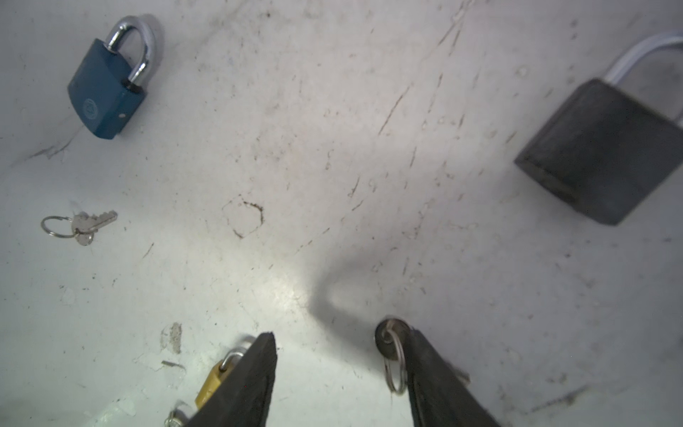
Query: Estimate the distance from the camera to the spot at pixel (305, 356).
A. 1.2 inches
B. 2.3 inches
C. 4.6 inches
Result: C. 4.6 inches
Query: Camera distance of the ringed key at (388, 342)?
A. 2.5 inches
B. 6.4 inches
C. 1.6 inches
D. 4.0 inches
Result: D. 4.0 inches
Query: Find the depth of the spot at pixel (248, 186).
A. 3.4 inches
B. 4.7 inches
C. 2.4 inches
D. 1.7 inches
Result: B. 4.7 inches
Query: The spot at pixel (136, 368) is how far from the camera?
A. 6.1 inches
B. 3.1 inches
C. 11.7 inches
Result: A. 6.1 inches
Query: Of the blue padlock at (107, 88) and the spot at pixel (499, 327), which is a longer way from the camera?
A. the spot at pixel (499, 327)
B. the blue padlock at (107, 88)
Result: B. the blue padlock at (107, 88)
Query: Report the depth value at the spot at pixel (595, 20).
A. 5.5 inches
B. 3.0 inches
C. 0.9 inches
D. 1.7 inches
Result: B. 3.0 inches
